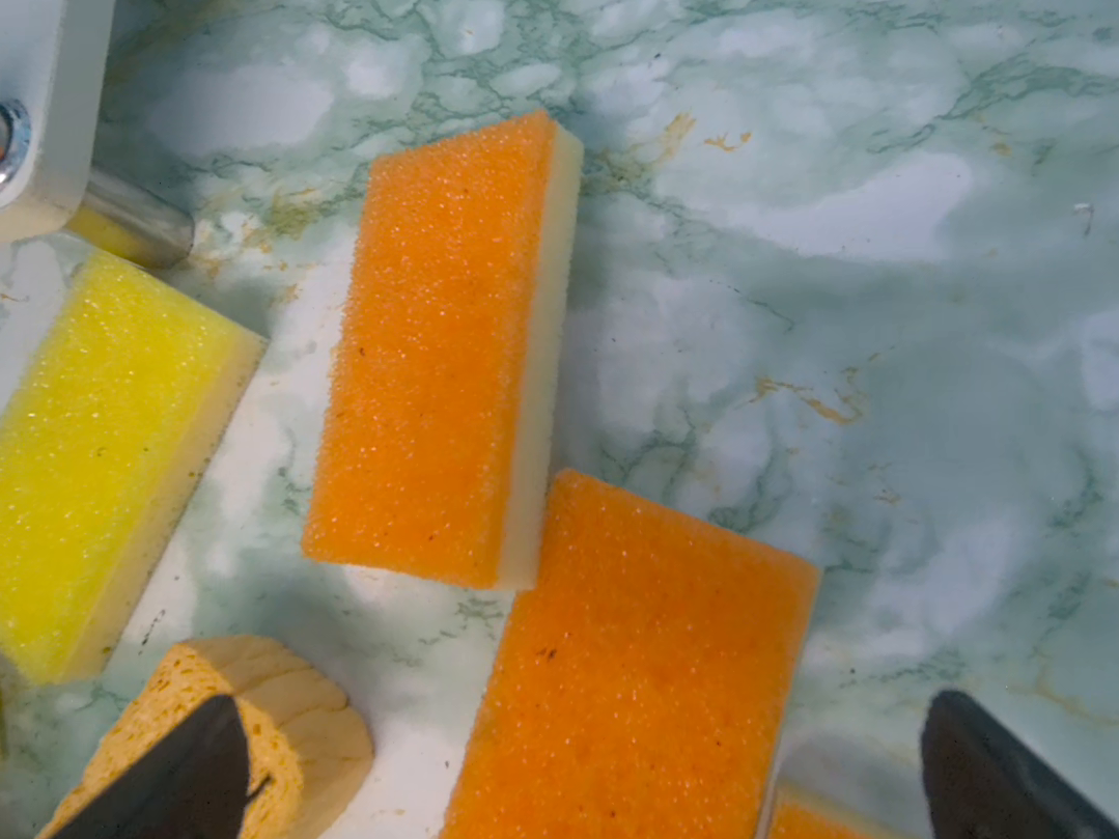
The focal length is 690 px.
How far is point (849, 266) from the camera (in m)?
0.193
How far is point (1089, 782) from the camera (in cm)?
15.2
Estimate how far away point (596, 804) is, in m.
0.157
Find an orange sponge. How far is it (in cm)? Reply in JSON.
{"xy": [606, 802], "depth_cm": 15.7}
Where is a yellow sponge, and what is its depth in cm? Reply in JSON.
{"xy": [122, 404], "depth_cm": 22.5}
